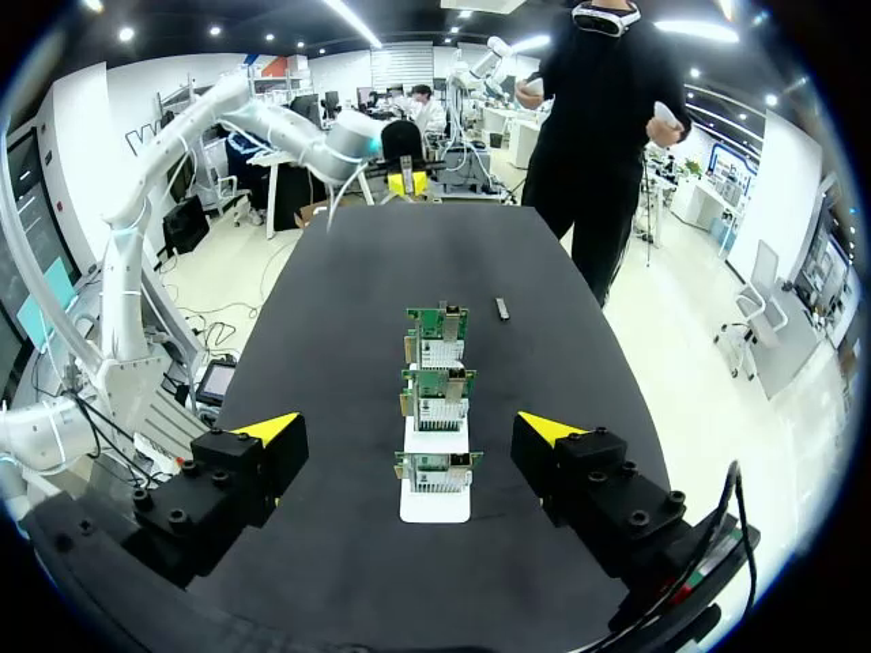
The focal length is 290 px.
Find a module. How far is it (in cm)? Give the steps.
Position in the image: (433, 397)
Edges: (400, 399), (467, 399)
Apparent size = 467 - 400 = 67 px
Physical size ≈ 6.7 cm
Distance = focal length * physical size / apparent size = 290 * 6.7 / 67 = 29.0 cm
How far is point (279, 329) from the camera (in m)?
0.486
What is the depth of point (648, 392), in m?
1.134
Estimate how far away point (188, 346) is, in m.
1.210
